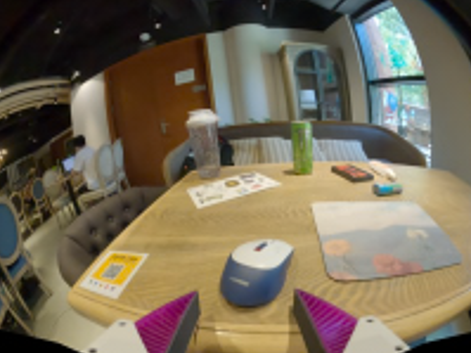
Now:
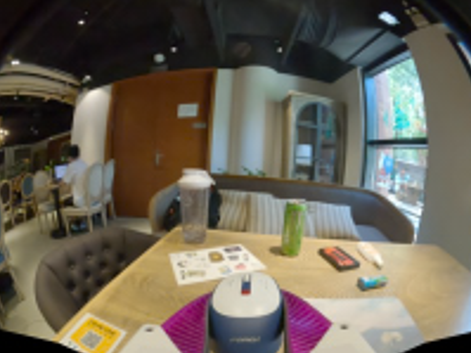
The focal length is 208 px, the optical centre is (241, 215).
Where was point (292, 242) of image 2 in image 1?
[303, 161]
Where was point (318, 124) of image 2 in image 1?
[317, 69]
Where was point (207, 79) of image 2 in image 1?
[197, 44]
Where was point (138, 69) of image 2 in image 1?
[126, 52]
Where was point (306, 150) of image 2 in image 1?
[310, 95]
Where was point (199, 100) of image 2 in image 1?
[194, 65]
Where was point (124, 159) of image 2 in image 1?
[130, 136]
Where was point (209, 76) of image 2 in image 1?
[199, 42]
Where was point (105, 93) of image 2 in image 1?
[98, 81]
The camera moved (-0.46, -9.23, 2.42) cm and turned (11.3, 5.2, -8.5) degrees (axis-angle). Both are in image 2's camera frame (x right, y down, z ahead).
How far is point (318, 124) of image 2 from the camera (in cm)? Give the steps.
In image 1: (317, 69)
Lens distortion: too large to triangulate
Estimated depth: about 252.3 cm
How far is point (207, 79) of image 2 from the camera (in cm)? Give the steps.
In image 1: (197, 44)
Lens distortion: too large to triangulate
Estimated depth: about 279.8 cm
